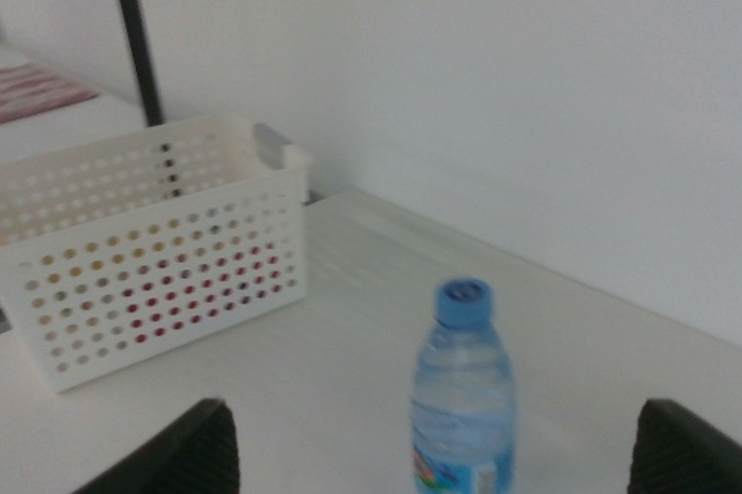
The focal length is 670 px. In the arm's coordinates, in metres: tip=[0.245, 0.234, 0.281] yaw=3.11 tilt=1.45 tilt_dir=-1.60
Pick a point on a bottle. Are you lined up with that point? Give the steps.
Bottle: pixel (465, 406)
Where the gripper would land if it went straight down: below the picture
Gap right in the picture: about 0.021 m
Gap up in the picture: about 0.199 m
Picture right, in the arm's axes = (cos(yaw), sin(yaw)) = (cos(3.11), sin(3.11)) = (-1.000, 0.032)
Picture up, in the arm's axes = (-sin(yaw), cos(yaw)) = (-0.032, -1.000)
Move = gap right * picture right + gap up * picture up = 0.021 * (-1.000, 0.032) + 0.199 * (-0.032, -1.000) = (-0.027, -0.198) m
New position = tip + move = (0.245, 0.234) + (-0.027, -0.198) = (0.218, 0.036) m
Length of the move = sqrt((-0.027)^2 + (-0.198)^2) = 0.200 m
Lined up (within 0.02 m)? 0.200 >= 0.02, so no
